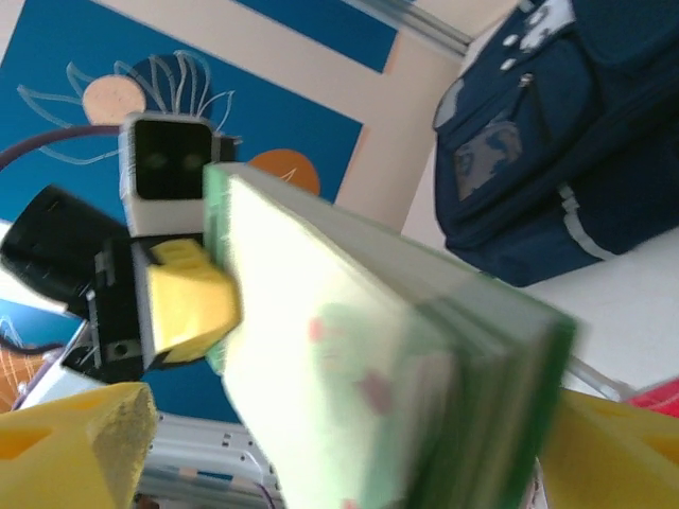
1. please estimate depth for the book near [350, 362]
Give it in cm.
The depth is 9.0 cm.
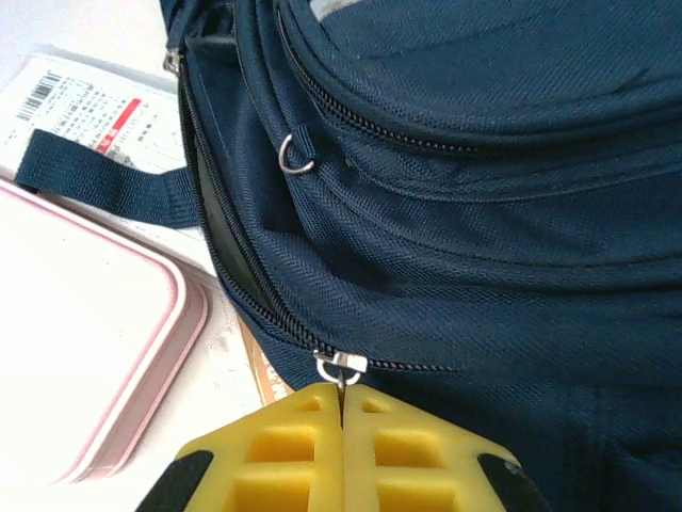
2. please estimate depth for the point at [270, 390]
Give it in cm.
The depth is 15.8 cm.
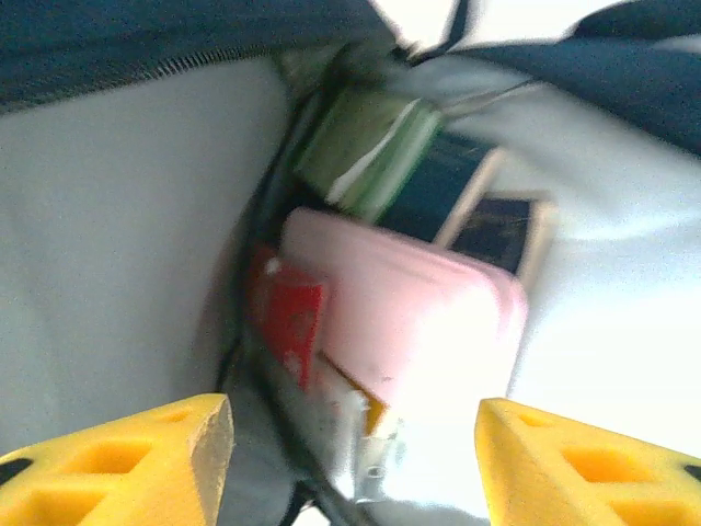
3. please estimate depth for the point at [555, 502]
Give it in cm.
The depth is 6.0 cm.
